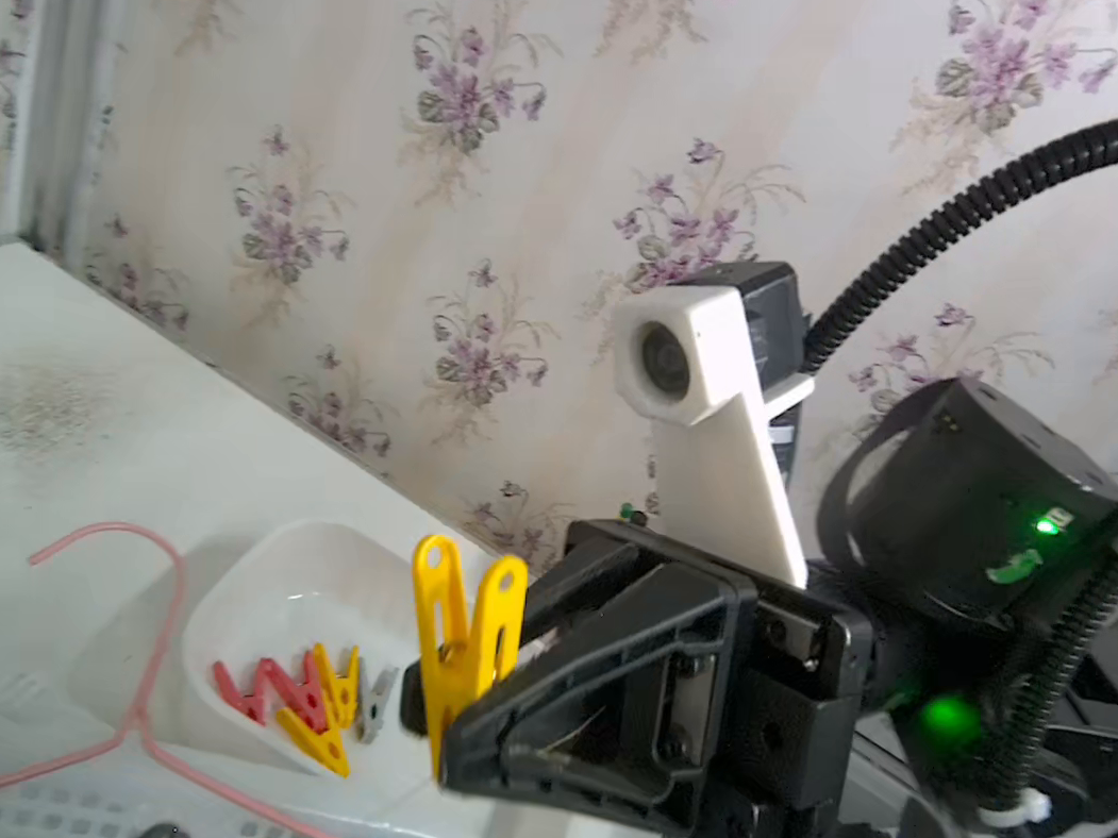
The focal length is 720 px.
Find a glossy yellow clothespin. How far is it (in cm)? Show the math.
Pixel: (468, 651)
Endpoints: (420, 655), (517, 655)
Apparent size = 517 − 420 = 97 px
Actual size ≈ 2.2 cm
Depth = focal length × actual size ÷ apparent size = 720 × 2.2 ÷ 97 = 16.3 cm
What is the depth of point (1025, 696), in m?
0.226
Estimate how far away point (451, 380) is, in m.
0.684
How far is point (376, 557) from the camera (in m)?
0.500
